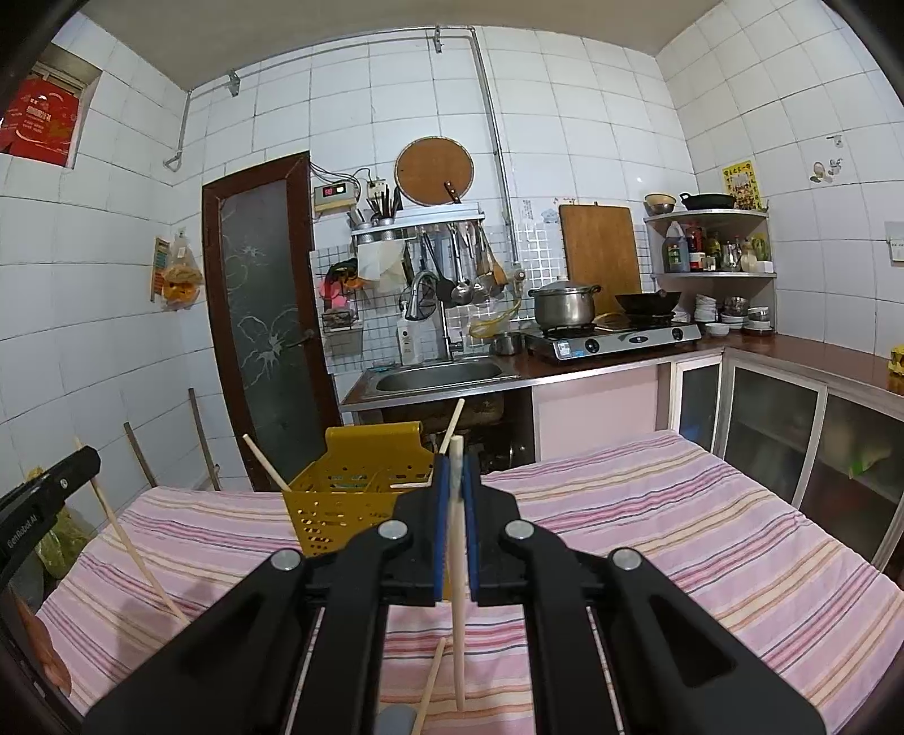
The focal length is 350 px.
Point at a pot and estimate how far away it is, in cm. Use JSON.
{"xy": [560, 302], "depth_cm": 123.8}
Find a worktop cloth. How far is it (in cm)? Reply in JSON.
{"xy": [205, 539], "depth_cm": 37.4}
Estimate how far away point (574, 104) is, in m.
1.44
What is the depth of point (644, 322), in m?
1.32
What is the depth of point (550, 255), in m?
1.58
